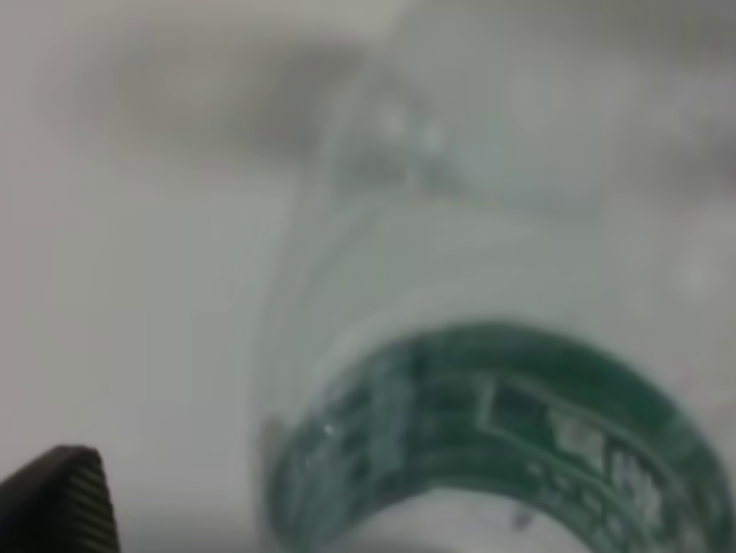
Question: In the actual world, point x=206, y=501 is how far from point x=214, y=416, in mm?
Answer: 20 millimetres.

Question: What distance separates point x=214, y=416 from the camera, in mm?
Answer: 197 millimetres.

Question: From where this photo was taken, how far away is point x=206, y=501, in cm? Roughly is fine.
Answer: 18 centimetres.

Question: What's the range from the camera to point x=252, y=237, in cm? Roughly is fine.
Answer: 24 centimetres.

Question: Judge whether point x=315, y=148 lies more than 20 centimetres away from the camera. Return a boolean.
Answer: True

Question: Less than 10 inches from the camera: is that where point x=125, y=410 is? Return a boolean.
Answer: True

